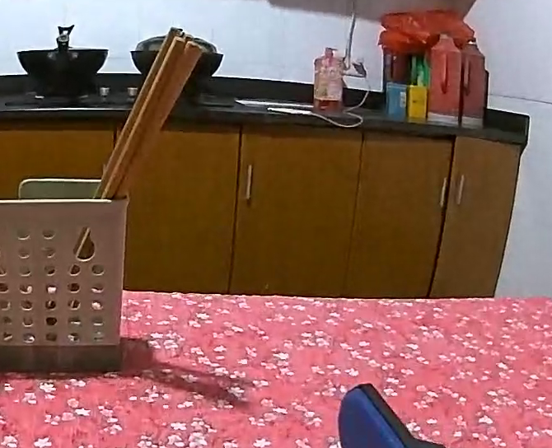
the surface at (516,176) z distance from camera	1.91 meters.
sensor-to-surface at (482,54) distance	1.98 meters.
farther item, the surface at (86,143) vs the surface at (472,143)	The surface at (472,143).
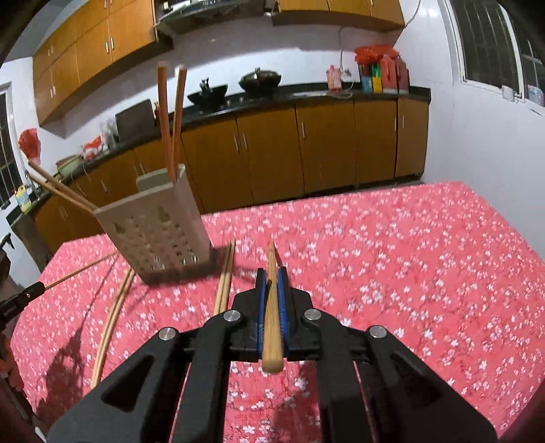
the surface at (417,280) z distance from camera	0.21 meters.
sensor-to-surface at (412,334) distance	0.16 meters.
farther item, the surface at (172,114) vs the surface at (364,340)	The surface at (172,114).
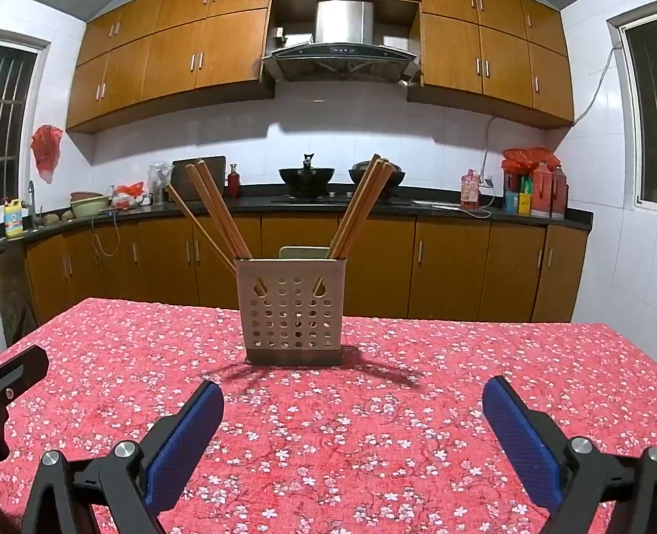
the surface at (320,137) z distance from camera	1.94 meters.
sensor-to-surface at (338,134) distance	1.93 meters.
